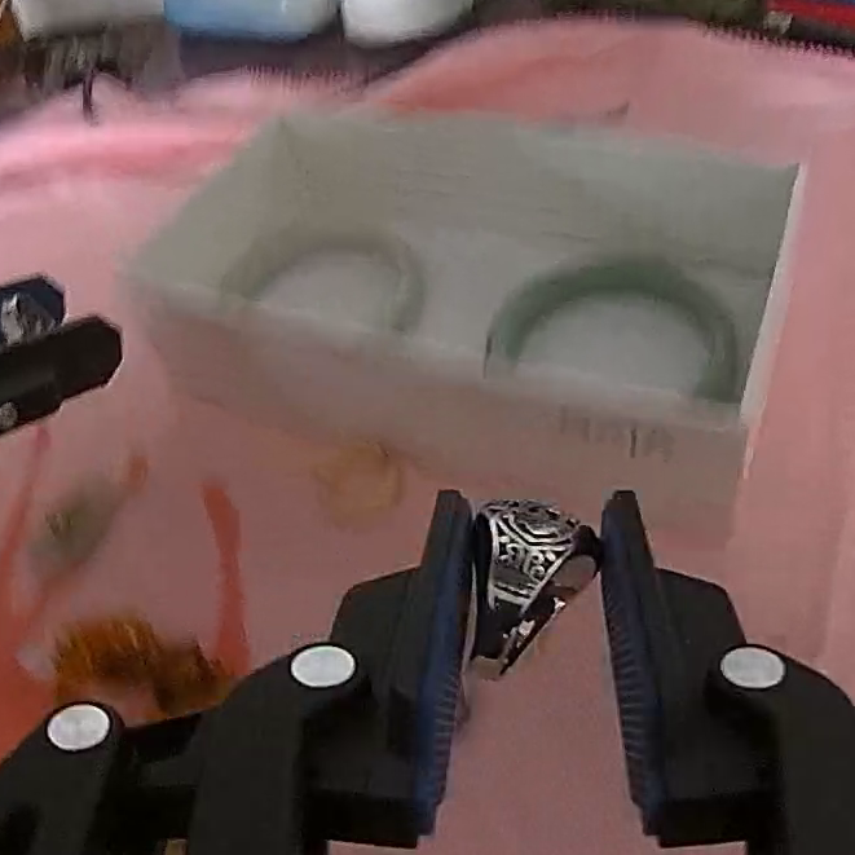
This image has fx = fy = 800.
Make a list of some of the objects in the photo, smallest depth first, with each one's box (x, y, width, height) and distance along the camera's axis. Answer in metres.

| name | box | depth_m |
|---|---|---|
| white rectangular box | [127, 113, 674, 417] | 0.165 |
| green bangle | [486, 257, 256, 148] | 0.241 |
| green bangle | [220, 228, 206, 106] | 0.273 |

